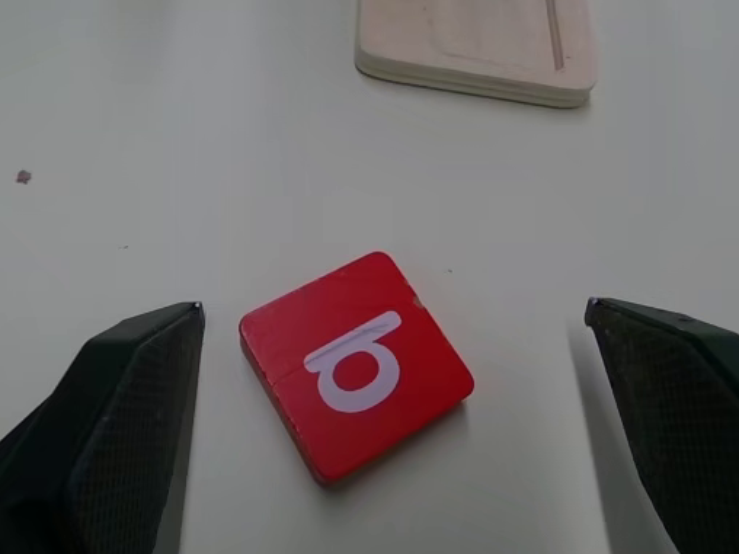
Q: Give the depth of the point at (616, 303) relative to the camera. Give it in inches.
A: 3.8 in
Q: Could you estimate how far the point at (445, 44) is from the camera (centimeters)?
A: 14.8 cm
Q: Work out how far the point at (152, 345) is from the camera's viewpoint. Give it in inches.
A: 3.0 in
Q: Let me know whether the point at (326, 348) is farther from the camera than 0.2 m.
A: no
